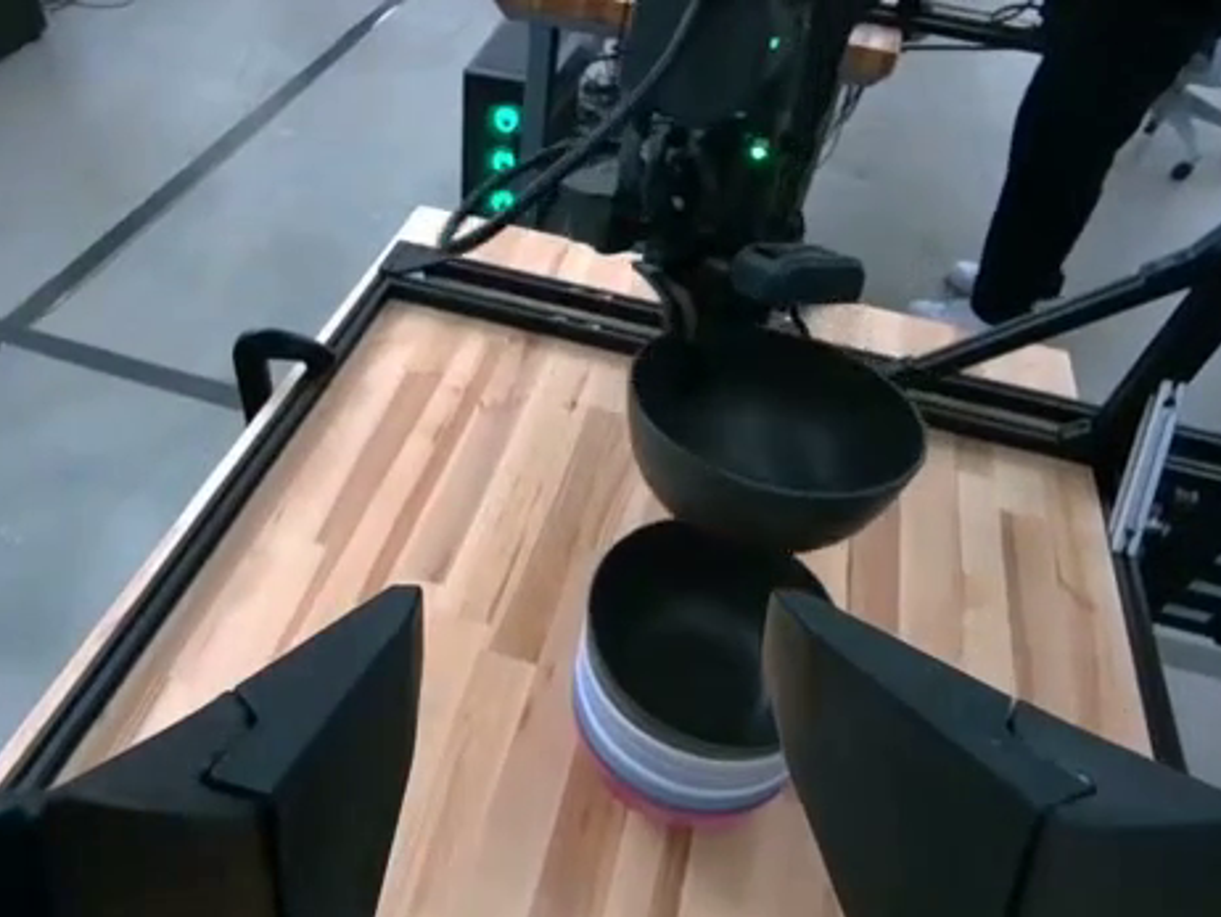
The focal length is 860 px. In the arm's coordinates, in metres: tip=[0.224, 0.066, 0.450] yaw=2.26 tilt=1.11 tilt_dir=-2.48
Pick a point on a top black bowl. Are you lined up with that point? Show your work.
Top black bowl: at (775, 432)
Spot straight below the gripper: below the image
Offset right in the image ≈ 0.138 m
Offset up in the image ≈ 0.289 m
Image right, in the arm's axes = (cos(yaw), sin(yaw)) = (cos(2.26), sin(2.26)) = (-0.636, 0.772)
Image up, in the arm's axes = (-sin(yaw), cos(yaw)) = (-0.772, -0.636)
Move = offset right · image right + offset up · image up = 0.138 · (-0.636, 0.772) + 0.289 · (-0.772, -0.636) = (-0.311, -0.077) m
Goal = tip + move = (0.224, 0.066) + (-0.311, -0.077) = (-0.087, -0.011) m
Length of the move = √((-0.311)² + (-0.077)²) = 0.320 m
Lined up (within 0.02 m)? 0.320 ≥ 0.02, so no
